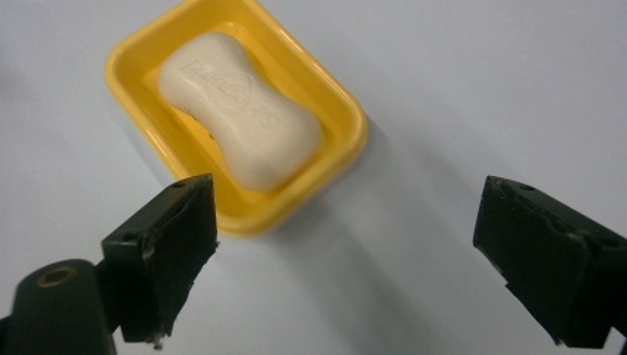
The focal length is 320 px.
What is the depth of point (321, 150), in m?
0.17
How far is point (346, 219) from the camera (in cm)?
18.2
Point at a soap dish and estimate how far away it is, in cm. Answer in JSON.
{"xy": [262, 39], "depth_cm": 18.6}
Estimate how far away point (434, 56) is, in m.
0.21
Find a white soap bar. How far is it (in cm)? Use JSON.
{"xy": [263, 129], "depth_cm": 15.1}
